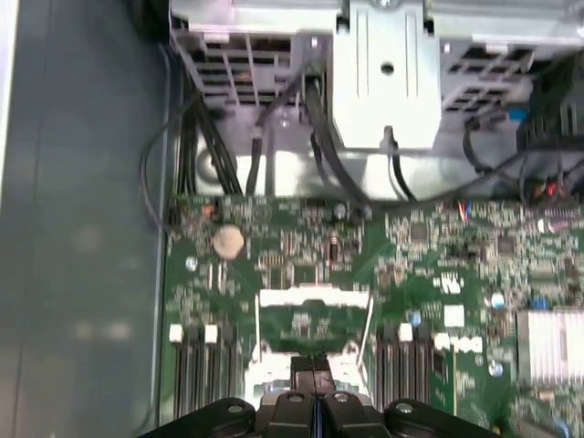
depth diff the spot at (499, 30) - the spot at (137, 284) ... -2.8 centimeters
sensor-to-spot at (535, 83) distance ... 19.6 centimeters
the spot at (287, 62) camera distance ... 19.0 centimeters
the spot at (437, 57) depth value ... 16.0 centimeters
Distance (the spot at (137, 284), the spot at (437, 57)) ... 18.5 centimeters
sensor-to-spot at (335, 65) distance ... 15.9 centimeters
